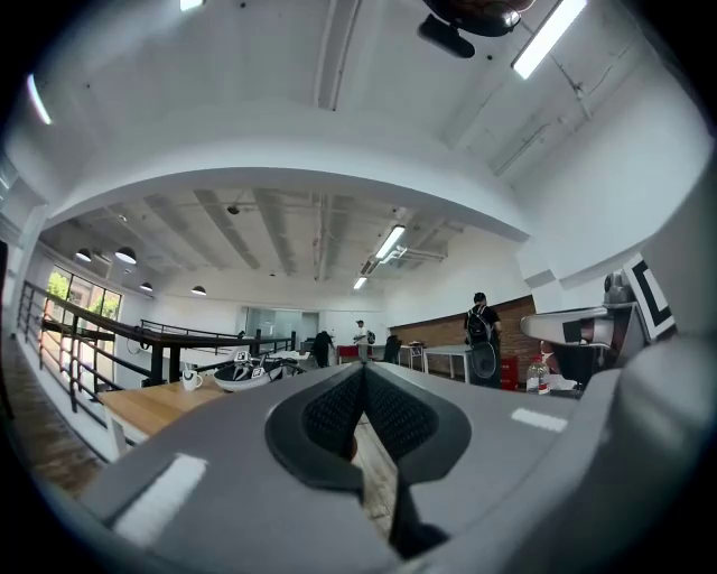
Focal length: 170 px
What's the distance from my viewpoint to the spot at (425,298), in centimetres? That's 1443.5 centimetres.
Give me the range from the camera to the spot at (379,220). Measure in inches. Its depth is about 448.8 inches.
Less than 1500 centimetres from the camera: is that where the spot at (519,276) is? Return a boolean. True
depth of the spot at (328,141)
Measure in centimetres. It's roughly 424.9 centimetres from the lens.
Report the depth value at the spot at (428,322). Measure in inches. I'd estimate 555.3 inches.
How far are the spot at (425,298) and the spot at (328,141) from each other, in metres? About 13.445 metres apart.
